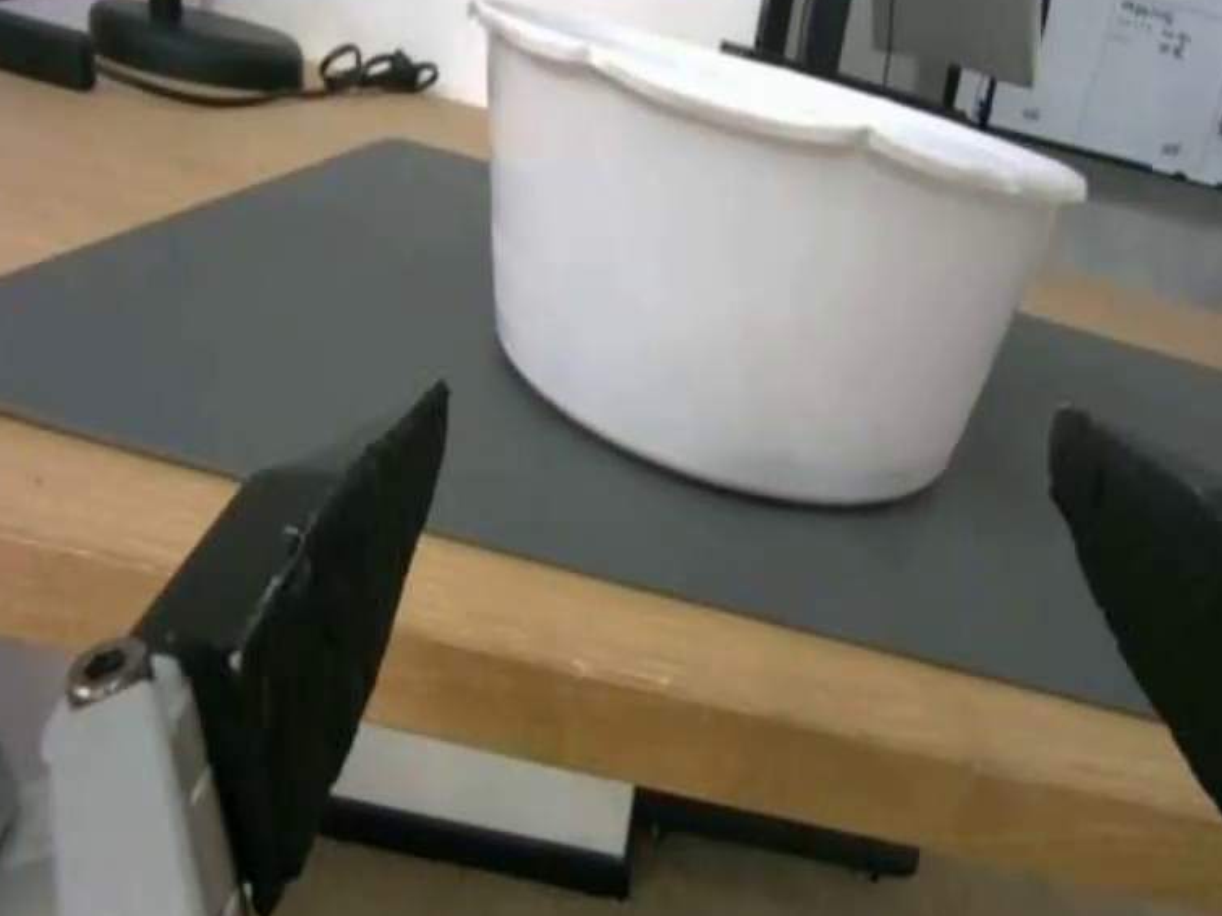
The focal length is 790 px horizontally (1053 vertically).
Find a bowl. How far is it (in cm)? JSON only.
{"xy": [753, 301], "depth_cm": 22.8}
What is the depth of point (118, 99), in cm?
49.2
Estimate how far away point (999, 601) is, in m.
0.25
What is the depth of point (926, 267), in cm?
22.9
